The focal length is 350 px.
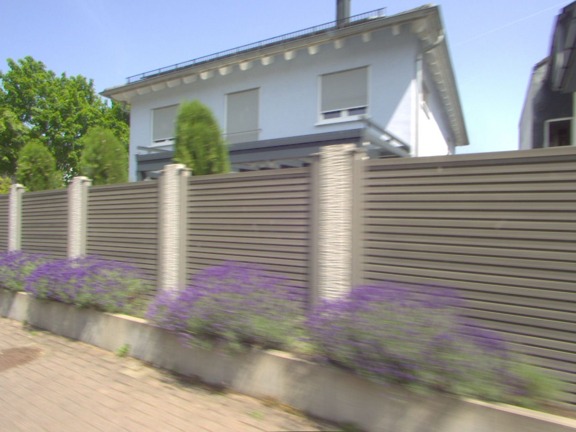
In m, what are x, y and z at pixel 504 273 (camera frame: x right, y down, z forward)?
(1.60, 0.40, 2.51)

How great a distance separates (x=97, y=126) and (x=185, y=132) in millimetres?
2436

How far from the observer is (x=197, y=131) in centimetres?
480

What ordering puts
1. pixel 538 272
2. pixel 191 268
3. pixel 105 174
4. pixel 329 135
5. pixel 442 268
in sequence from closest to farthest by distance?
pixel 538 272
pixel 442 268
pixel 191 268
pixel 329 135
pixel 105 174

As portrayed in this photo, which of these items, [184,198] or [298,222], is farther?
[184,198]

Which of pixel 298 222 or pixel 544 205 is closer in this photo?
pixel 544 205

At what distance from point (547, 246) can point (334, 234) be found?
1.65 meters

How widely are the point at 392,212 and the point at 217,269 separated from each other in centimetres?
193

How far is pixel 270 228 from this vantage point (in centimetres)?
374

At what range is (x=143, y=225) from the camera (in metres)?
4.94

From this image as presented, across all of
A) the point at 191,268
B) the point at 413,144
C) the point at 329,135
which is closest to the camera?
the point at 191,268

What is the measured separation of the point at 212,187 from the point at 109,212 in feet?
7.05

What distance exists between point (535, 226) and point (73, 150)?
1107 inches

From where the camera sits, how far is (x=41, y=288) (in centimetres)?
471

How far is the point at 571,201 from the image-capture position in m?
2.33

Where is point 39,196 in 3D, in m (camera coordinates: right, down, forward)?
(-4.49, -0.33, 6.67)

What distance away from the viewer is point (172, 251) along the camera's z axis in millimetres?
4541

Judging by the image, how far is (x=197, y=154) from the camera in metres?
4.85

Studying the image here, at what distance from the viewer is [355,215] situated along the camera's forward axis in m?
3.16

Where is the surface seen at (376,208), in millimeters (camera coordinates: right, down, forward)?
(783, -59, 3083)

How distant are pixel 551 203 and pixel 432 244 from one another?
2.80ft

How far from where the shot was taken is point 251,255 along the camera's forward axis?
3852 mm
